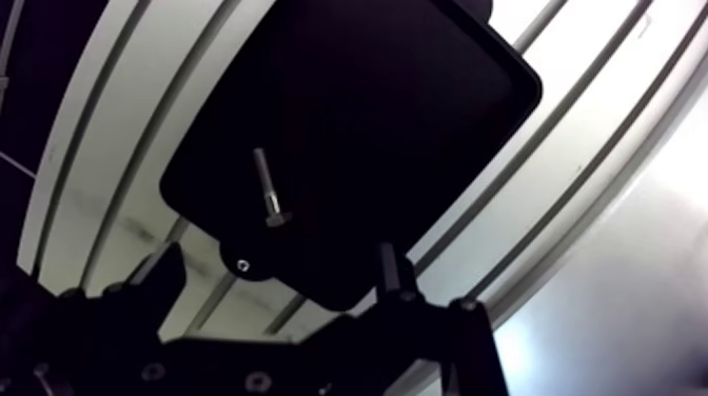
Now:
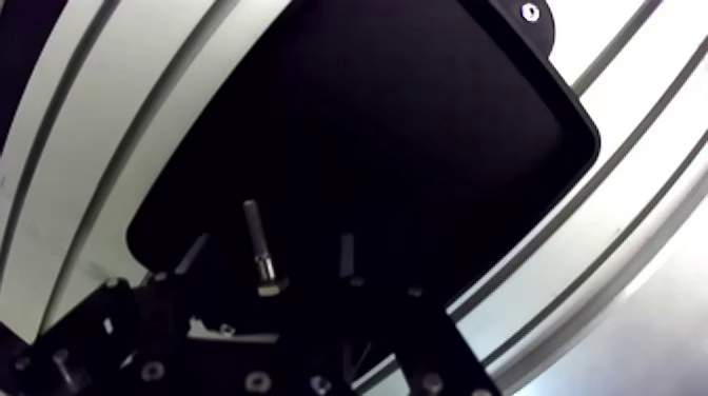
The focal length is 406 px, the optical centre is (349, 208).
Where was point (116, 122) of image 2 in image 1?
[149, 97]
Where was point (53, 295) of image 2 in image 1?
[94, 249]
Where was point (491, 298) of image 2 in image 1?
[468, 230]
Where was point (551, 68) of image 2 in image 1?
[490, 30]
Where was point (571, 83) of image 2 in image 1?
[512, 42]
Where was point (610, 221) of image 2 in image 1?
[570, 158]
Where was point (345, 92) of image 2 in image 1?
[326, 60]
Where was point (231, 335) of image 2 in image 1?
[246, 271]
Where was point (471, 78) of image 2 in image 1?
[426, 41]
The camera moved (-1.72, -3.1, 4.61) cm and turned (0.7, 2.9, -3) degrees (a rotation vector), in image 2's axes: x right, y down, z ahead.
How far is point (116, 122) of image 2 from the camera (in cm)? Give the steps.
Match in image 1: (149, 97)
Lens distortion: too large to triangulate
Depth ≈ 17.2 cm
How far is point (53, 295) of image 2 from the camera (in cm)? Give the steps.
Match in image 1: (94, 249)
Lens distortion: too large to triangulate
Depth ≈ 22.1 cm
